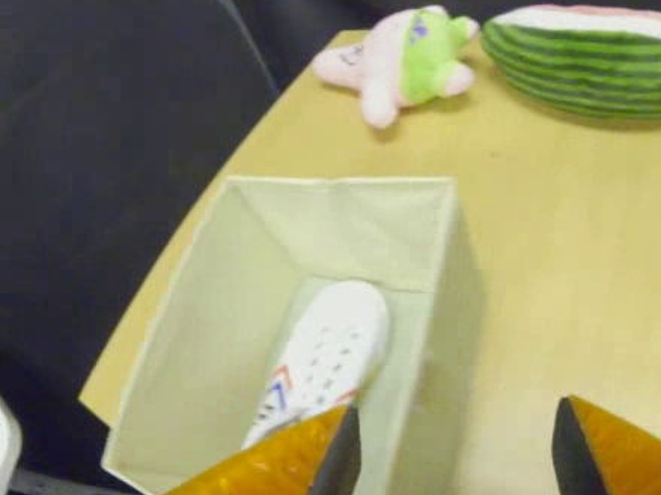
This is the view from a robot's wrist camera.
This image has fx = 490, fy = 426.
The z-distance from the camera to the open beige fabric storage box at pixel (225,300) is 39.3 centimeters.
The depth of the watermelon-shaped cushion at pixel (607,62) is 39.3 centimeters.
Comparing how far the spot at (56,47) and the spot at (247,312) are from the camera, the farther is the spot at (56,47).
Measured from the camera, the spot at (62,336) is 90.2 centimeters away.
A straight line from the spot at (56,47) to the open beige fabric storage box at pixel (225,300) would be 66.6 centimeters long.
Checking the spot at (517,375) against the spot at (338,133), the farther from the camera turns out to be the spot at (338,133).
